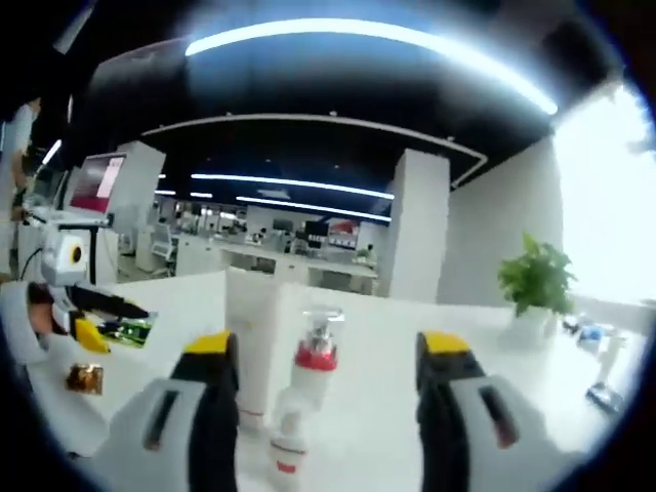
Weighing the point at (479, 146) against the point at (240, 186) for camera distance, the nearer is the point at (479, 146).
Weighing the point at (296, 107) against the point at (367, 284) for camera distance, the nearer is the point at (296, 107).
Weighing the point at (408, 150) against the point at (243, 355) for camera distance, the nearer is the point at (243, 355).
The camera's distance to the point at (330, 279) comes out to 3.38 metres.
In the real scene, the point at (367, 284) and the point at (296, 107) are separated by 2.95 metres, point to point.
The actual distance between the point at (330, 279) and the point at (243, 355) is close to 3.25 metres.
